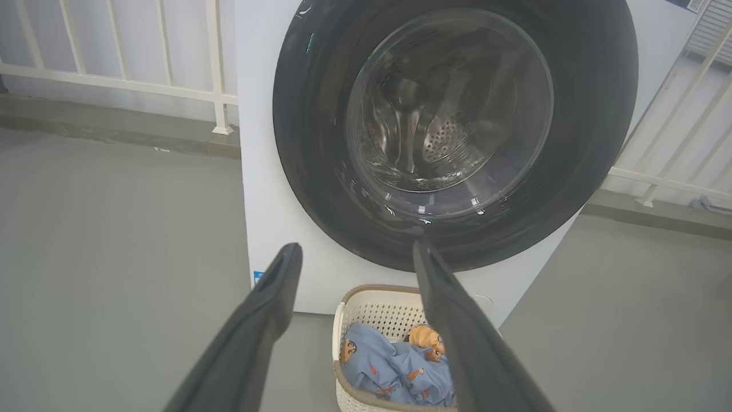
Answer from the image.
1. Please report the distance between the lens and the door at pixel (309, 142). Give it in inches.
About 14.7 in.
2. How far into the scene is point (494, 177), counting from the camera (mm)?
Depth: 471 mm.
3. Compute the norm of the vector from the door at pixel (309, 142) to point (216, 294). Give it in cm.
About 44.9 cm apart.
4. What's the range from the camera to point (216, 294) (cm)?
It's about 61.3 cm away.
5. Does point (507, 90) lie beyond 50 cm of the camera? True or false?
False
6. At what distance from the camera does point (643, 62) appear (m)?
Roughly 0.365 m.
